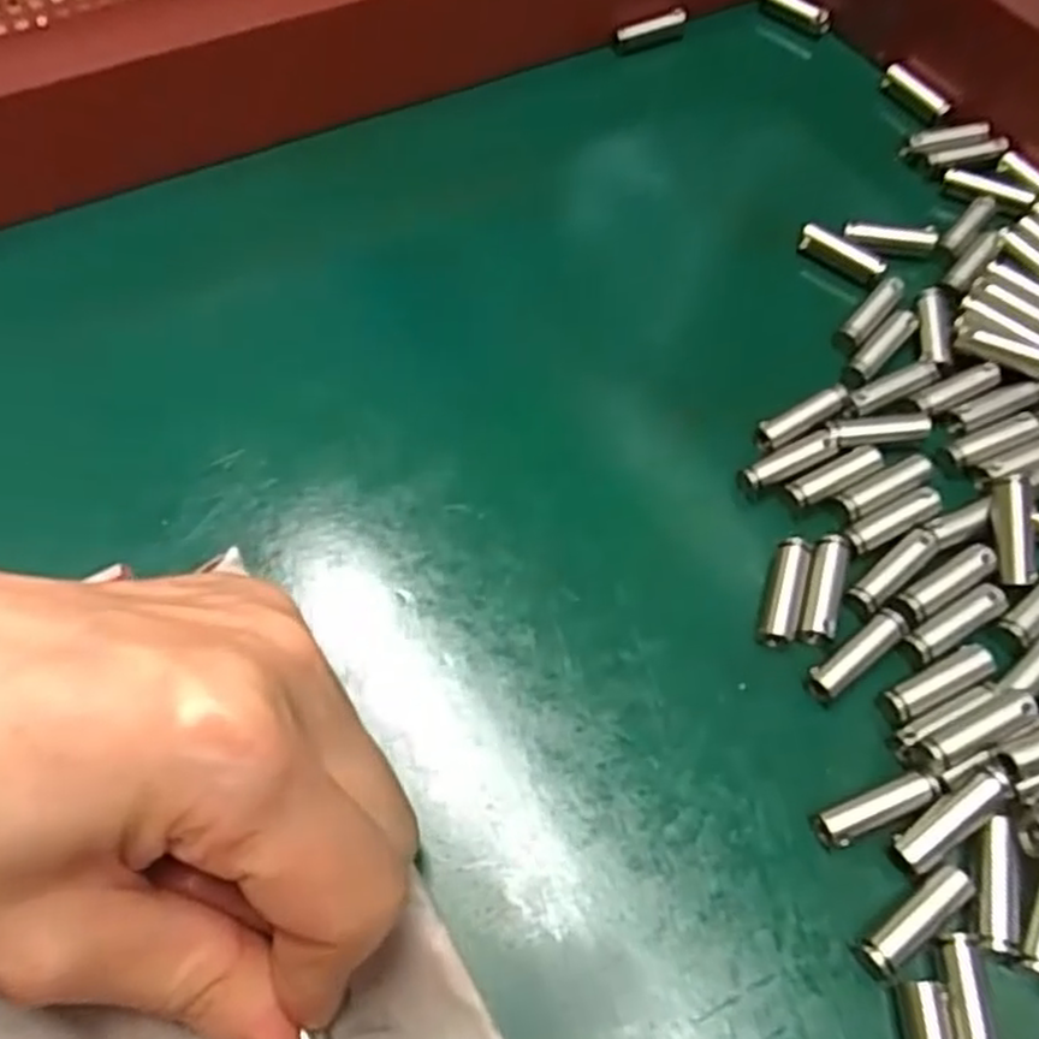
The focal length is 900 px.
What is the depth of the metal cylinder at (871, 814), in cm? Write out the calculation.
Endpoints: (819, 835), (937, 781)
True size ~ 2.6 cm
Size in pixels = sqrt((937 - 819)**2 + (835 - 781)**2) = 130 px
Depth = focal length * true size / size in pixels = 900 * 2.6 / 130 = 18.0 cm
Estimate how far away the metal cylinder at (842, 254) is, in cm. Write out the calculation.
Endpoints: (800, 234), (882, 277)
True size ~ 2.6 cm
Size in pixels = sqrt((882 - 800)**2 + (277 - 234)**2) = 93 px
Depth = focal length * true size / size in pixels = 900 * 2.6 / 93 = 25.2 cm
